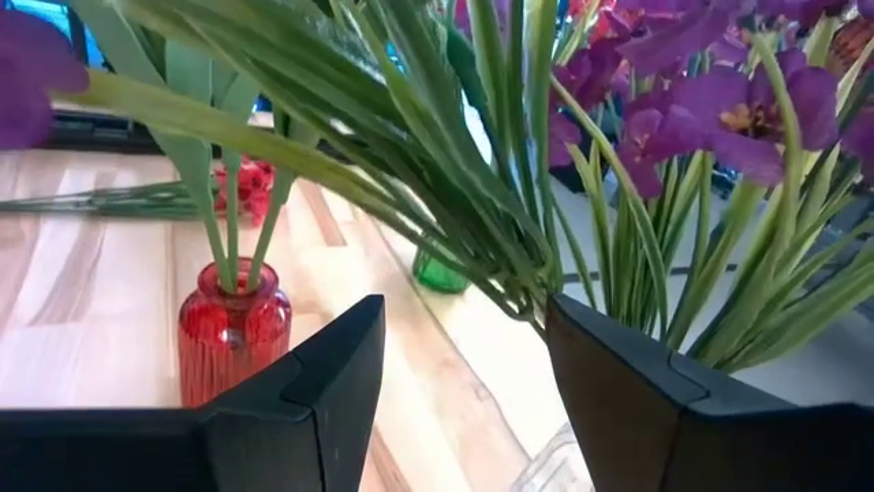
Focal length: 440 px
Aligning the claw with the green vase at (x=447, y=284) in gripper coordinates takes 0.002m right and 0.144m down.
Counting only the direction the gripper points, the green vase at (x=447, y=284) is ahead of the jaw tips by 0.312m.
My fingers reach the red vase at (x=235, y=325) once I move 0.104m left, 0.053m down and 0.083m forward.
